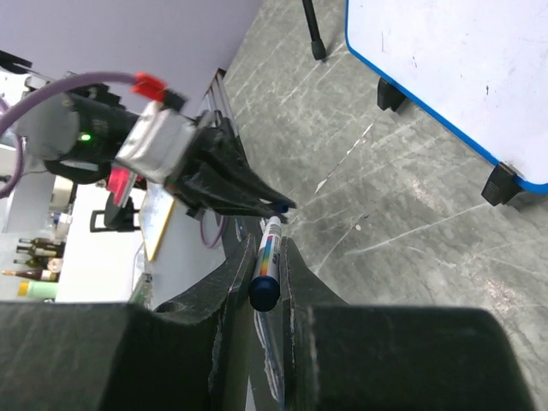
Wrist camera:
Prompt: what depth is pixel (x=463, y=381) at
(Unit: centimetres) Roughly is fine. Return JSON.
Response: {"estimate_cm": 3}

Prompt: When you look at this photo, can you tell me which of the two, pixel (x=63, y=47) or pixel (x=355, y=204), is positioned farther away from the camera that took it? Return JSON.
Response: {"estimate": "pixel (x=63, y=47)"}

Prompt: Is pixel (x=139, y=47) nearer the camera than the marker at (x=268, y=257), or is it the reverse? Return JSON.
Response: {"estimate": "marker at (x=268, y=257)"}

